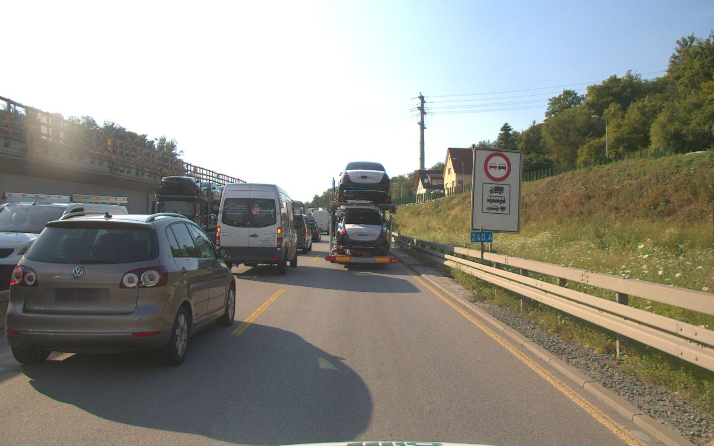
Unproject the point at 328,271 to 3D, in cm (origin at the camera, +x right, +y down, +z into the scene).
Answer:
(-116, 169, 2027)

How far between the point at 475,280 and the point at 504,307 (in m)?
2.17

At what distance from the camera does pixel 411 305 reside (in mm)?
11780

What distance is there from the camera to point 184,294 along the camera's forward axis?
6487mm

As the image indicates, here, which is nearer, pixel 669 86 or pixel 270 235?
pixel 270 235

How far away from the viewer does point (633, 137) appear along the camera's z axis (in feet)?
222

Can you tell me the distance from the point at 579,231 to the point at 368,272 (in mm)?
17777

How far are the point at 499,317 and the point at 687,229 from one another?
2143cm

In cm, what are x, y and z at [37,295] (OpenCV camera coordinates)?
(-290, 65, 536)

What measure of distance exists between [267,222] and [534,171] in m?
54.1

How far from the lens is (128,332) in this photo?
5435 millimetres

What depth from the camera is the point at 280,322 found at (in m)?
9.47

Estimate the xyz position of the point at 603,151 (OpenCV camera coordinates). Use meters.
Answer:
(27.81, -7.44, 69.41)

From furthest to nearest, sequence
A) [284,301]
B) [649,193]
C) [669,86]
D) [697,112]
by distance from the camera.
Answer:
[669,86] → [697,112] → [649,193] → [284,301]

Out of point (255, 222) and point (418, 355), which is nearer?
point (418, 355)

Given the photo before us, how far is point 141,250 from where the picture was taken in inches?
221

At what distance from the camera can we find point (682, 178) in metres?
32.8

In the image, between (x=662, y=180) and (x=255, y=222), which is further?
(x=662, y=180)

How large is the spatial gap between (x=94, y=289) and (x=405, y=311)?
6.30 metres

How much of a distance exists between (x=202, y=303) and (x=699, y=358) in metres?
5.26

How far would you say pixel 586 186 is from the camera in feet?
148

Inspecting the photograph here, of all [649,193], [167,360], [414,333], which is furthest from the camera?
[649,193]

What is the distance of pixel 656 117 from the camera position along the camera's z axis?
67.6 metres
